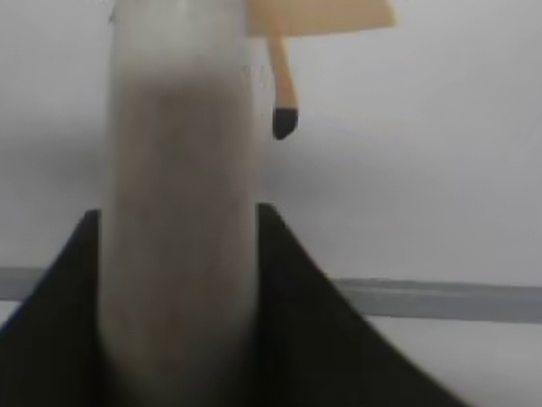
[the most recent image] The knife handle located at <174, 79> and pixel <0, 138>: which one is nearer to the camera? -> I'd say the knife handle located at <174, 79>.
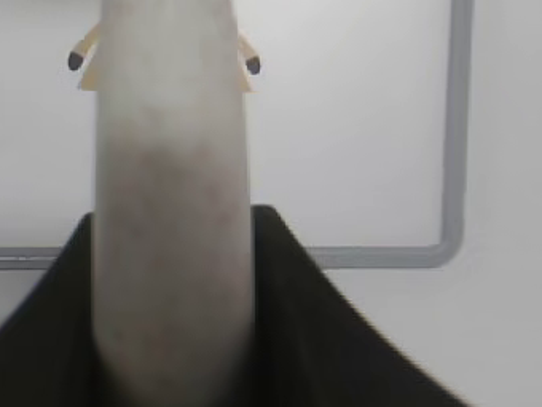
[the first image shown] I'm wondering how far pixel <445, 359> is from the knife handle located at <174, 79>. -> Looks like 11.5 cm.
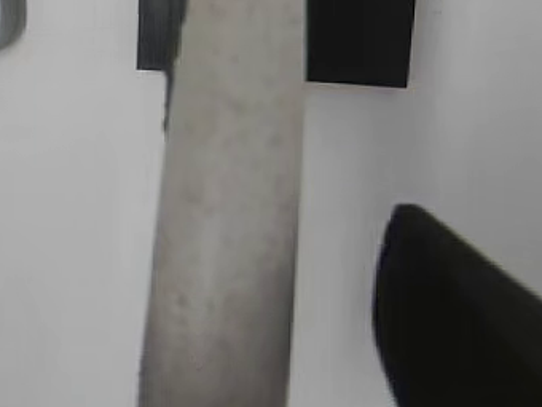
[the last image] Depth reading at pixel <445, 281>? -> About 10.1 cm from the camera.
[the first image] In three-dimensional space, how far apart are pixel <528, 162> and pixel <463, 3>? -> It comes to 3.5 cm.
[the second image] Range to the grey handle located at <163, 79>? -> Depth: 8.8 cm.
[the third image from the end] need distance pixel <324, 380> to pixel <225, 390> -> Roughly 1.8 cm in a straight line.
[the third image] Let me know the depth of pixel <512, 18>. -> It's 21.7 cm away.
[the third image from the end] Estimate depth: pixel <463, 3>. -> Depth: 16.3 cm.
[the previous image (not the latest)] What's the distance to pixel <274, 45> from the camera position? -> Around 26.9 cm.
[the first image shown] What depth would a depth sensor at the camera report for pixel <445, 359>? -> Close to 18.1 cm.
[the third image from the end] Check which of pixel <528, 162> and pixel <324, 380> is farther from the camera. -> That's pixel <528, 162>.
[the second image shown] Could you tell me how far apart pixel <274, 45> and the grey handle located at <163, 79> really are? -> I'd say 18.6 cm.
